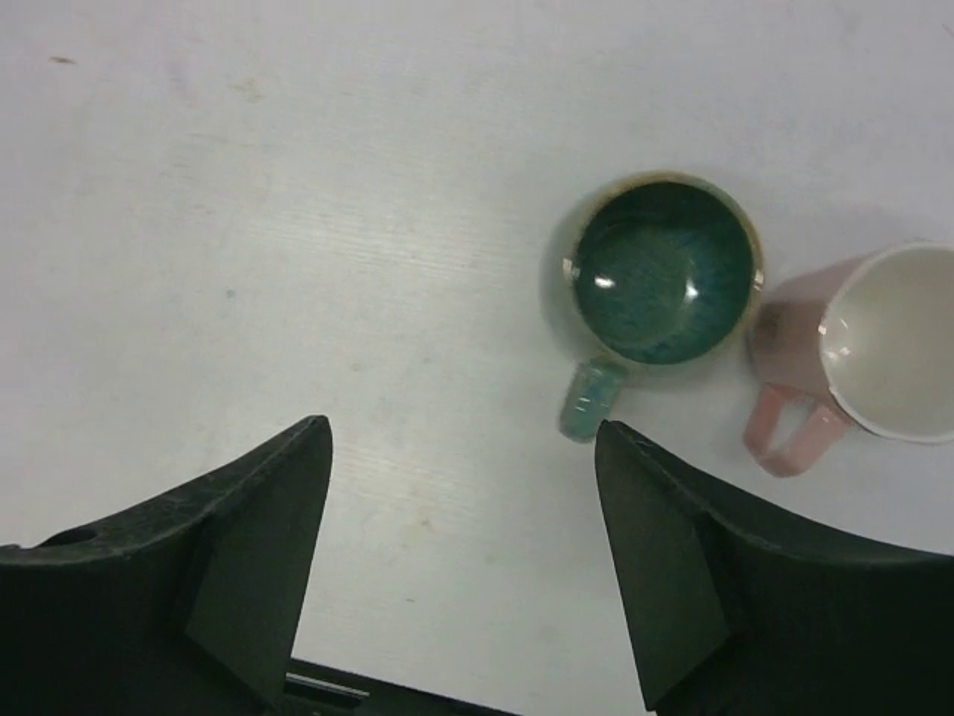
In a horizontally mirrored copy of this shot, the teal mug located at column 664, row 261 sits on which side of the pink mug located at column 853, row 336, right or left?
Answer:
right
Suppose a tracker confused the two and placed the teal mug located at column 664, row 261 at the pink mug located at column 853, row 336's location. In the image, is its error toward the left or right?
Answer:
right
